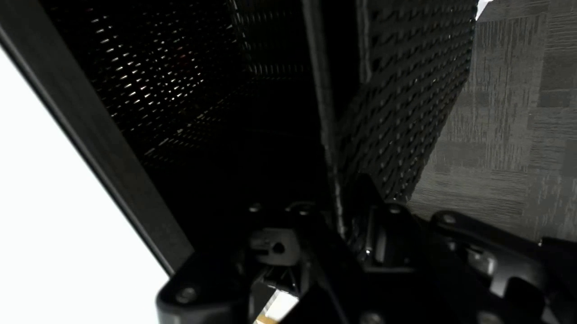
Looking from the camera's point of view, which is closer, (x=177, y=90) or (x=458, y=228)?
(x=458, y=228)

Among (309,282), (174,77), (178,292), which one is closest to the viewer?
(178,292)

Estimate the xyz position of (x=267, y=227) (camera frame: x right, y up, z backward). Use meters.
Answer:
(-0.008, -0.022, -0.114)

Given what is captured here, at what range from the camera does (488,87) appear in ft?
4.008

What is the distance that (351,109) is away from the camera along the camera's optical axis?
0.452 ft

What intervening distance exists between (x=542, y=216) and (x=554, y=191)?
14.0cm

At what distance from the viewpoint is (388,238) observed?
11.5 centimetres

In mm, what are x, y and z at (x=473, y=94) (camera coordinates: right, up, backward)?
(697, 263, -1264)

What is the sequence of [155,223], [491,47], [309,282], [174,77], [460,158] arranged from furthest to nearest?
[460,158] > [491,47] > [174,77] > [155,223] > [309,282]

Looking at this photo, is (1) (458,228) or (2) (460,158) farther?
(2) (460,158)

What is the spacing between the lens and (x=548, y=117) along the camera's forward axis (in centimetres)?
117.4

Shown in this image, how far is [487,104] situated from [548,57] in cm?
23.3

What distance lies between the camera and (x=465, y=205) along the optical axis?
61.52 inches

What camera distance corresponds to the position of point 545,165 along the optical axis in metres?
1.272

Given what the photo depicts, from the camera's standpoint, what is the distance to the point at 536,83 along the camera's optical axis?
1.138 m

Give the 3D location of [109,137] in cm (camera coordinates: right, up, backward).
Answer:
(-7.7, 1.1, -14.0)

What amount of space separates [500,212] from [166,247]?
1666mm

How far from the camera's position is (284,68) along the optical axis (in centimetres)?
46.3

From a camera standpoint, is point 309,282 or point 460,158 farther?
point 460,158

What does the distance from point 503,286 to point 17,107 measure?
6.94 inches

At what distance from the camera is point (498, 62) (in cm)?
116.0

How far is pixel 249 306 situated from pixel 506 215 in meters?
1.711

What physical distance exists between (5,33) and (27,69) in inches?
0.47
